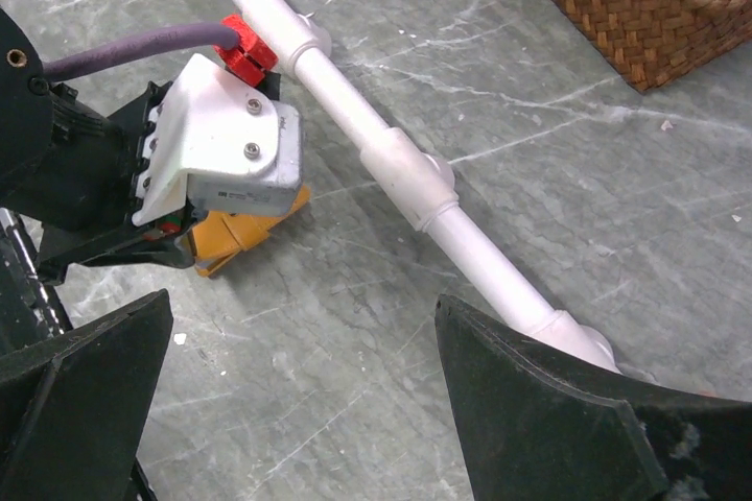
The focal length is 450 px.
Input: Which way should I jog the tool to line it up with the basket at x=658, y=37, left or right?
Output: right
Input: Tell me the along-axis distance from the gripper's tips to the basket. Answer in inches. A rough figure will do.
Output: 8
